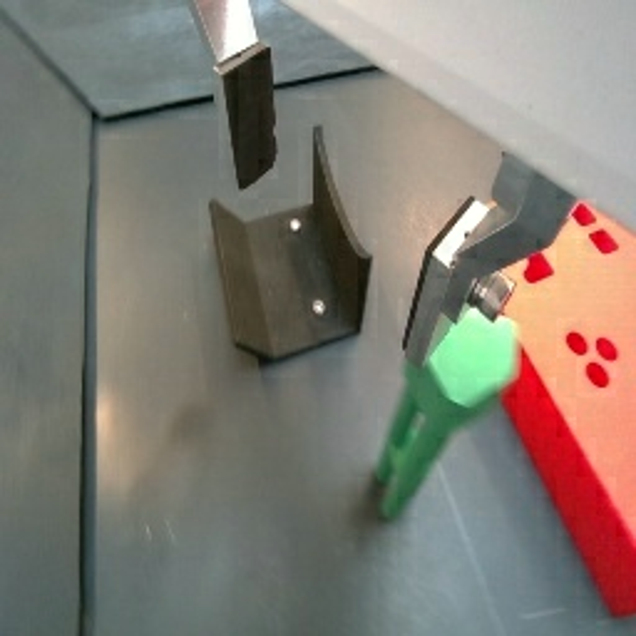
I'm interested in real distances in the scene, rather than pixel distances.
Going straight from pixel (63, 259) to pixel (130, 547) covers 20cm.
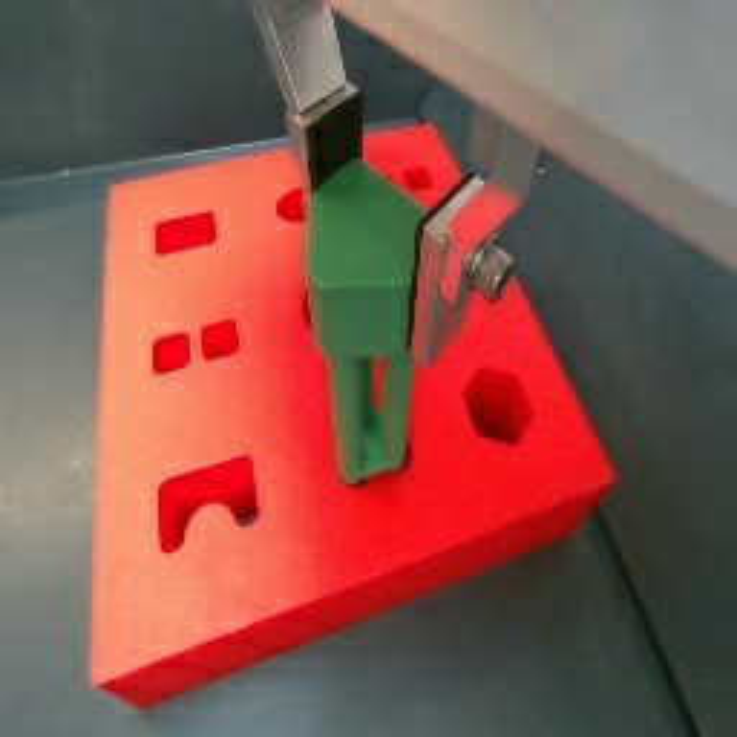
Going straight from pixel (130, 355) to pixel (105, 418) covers 3cm.
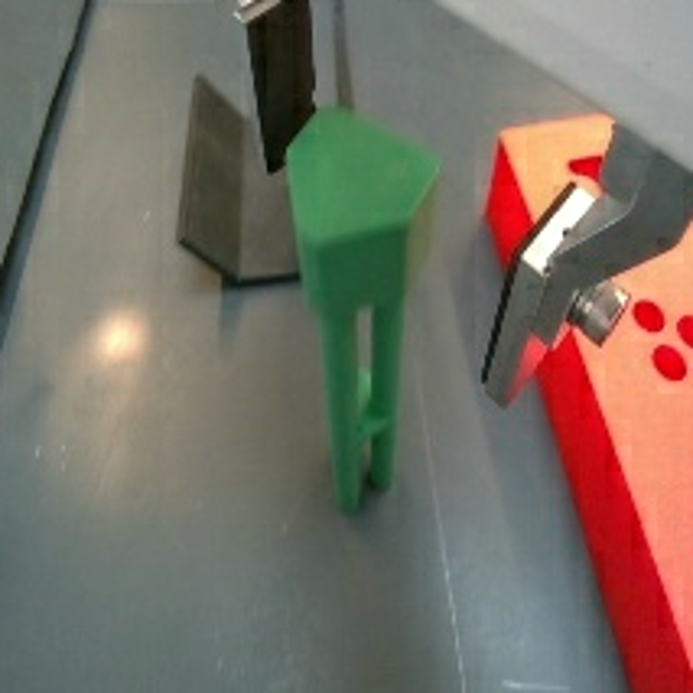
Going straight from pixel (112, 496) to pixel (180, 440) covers 4cm.
